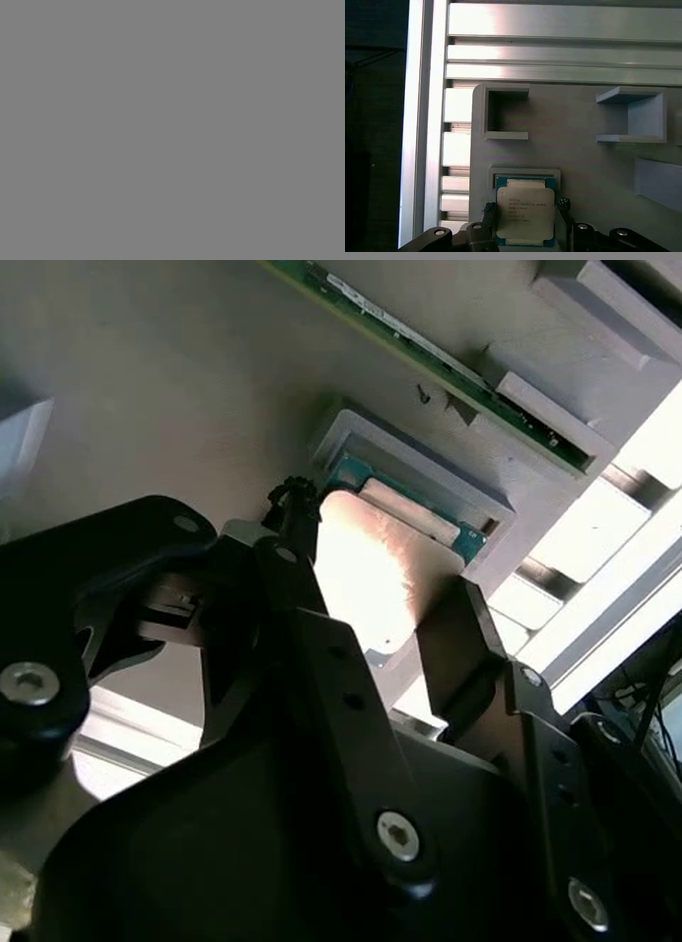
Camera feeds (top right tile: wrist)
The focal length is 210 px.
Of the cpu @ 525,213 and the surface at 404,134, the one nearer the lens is the cpu @ 525,213.
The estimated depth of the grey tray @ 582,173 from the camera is 17.8 cm.
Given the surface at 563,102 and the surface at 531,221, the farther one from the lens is the surface at 563,102.
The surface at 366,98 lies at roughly 105.3 cm from the camera.
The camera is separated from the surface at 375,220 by 102.8 cm.
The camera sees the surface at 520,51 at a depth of 19.0 cm.
